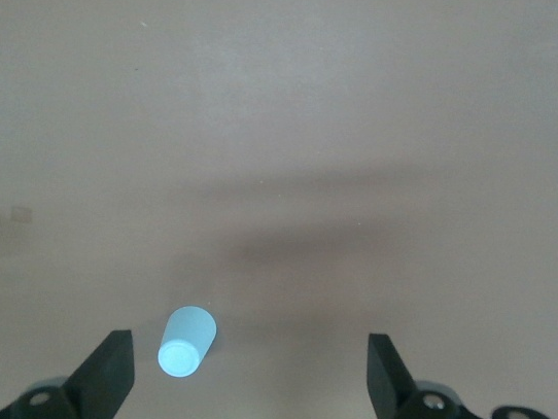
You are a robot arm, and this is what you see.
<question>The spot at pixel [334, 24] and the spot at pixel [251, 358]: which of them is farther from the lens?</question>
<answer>spot at pixel [251, 358]</answer>
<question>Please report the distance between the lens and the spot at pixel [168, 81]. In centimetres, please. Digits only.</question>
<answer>53.6</answer>
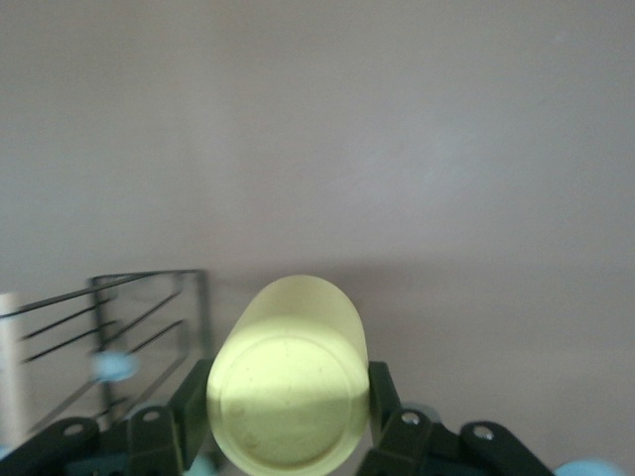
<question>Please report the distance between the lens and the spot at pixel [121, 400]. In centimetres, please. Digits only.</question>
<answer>43.7</answer>
